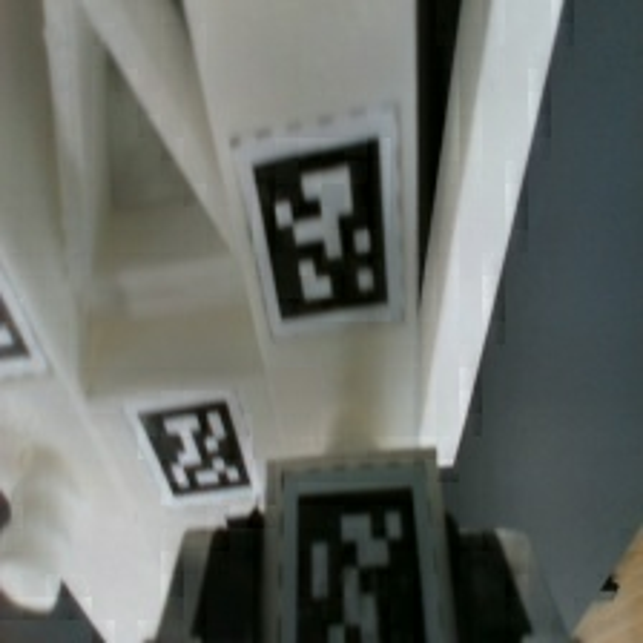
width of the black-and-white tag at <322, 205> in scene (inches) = 1.0
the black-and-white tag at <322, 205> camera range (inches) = 2.9
